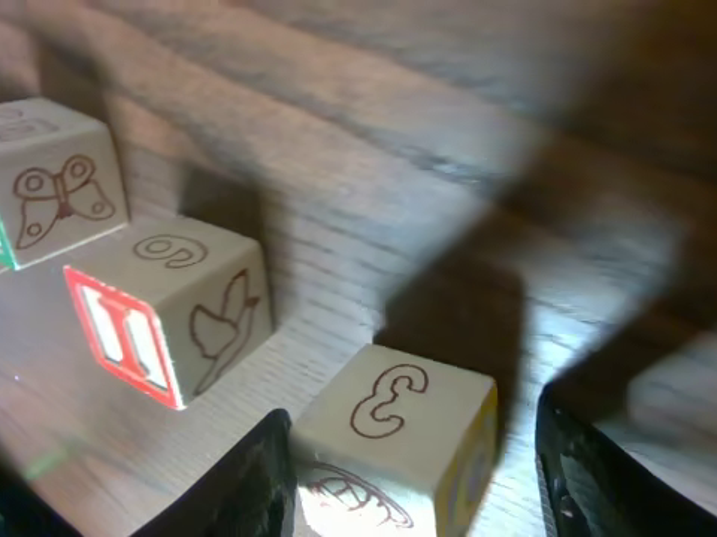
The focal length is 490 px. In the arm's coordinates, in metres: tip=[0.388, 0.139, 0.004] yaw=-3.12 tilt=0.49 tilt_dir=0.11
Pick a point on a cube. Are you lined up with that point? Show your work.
Cube: at (395, 431)
Spot straight below the gripper: (403, 443)
Gap right in the image: about 0.001 m
Gap up in the image: about 0.009 m
Image right, in the arm's axes = (cos(yaw), sin(yaw)) = (cos(-3.12), sin(-3.12)) = (-1.000, -0.022)
Image up, in the arm's axes = (-sin(yaw), cos(yaw)) = (0.022, -1.000)
Move = gap right * image right + gap up * image up = 0.001 * (-1.000, -0.022) + 0.009 * (0.022, -1.000) = (-0.001, -0.009) m
New position = tip + move = (0.388, 0.139) + (-0.001, -0.009) = (0.387, 0.130) m
Length of the move = sqrt((-0.001)^2 + (-0.009)^2) = 0.009 m
Lined up (within 0.02 m)? 0.009 < 0.02, so yes
